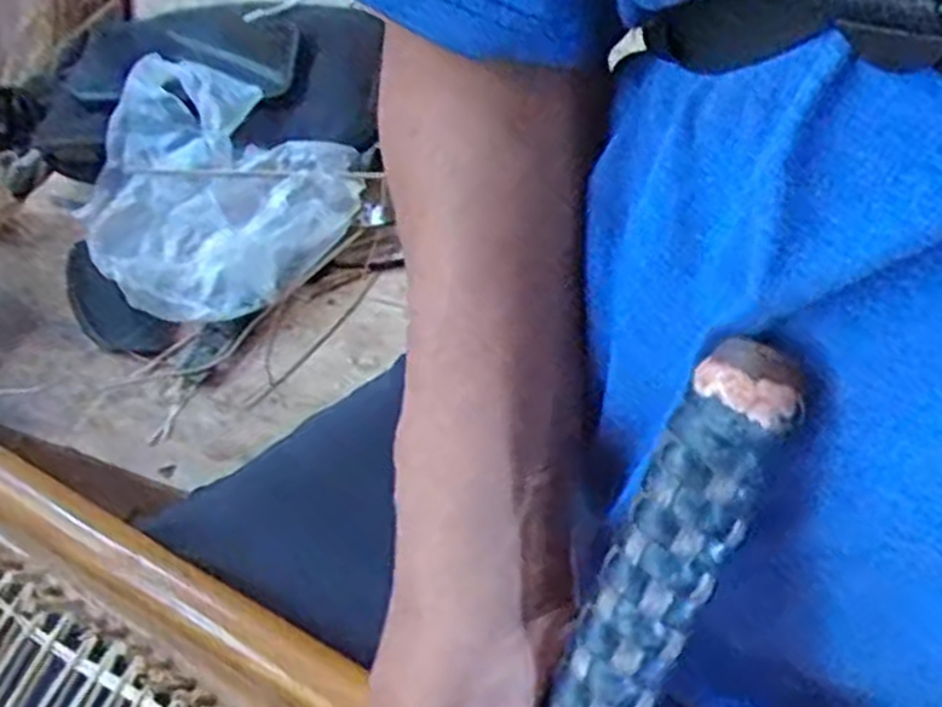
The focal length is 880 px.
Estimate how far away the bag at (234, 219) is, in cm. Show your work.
Edge pixels: (108, 124), (352, 222)
Real size ≈ 17.9 cm
Apparent size = √((352 − 108)² + (222 − 124)²) = 263 px
Depth = focal length × real size / apparent size = 880 × 17.9 / 263 = 59.9 cm
